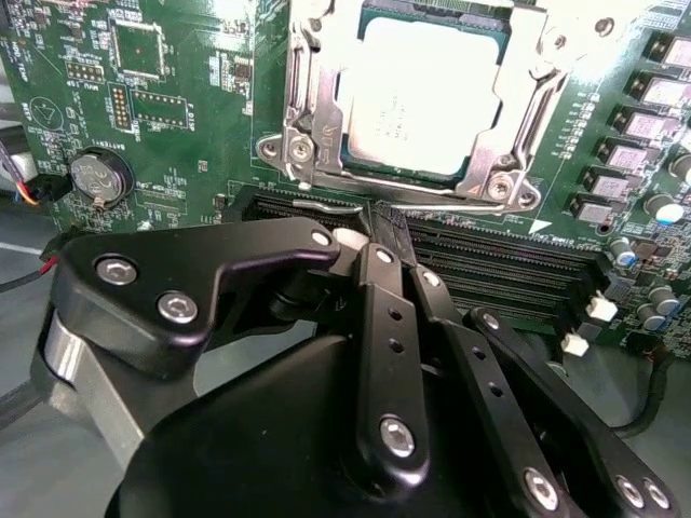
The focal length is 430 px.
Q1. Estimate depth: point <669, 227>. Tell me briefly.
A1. Approximately 152 mm.

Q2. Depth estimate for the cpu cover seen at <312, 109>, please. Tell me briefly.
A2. Close to 136 mm.

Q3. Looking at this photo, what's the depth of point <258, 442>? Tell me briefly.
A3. Roughly 62 mm.

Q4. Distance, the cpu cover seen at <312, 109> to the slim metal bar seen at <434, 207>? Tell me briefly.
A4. It's about 55 mm.

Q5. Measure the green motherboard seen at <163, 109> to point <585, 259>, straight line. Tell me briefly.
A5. It comes to 163 mm.

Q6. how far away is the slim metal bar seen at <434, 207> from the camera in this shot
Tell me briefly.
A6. The camera is 155 mm from the slim metal bar seen at <434, 207>.

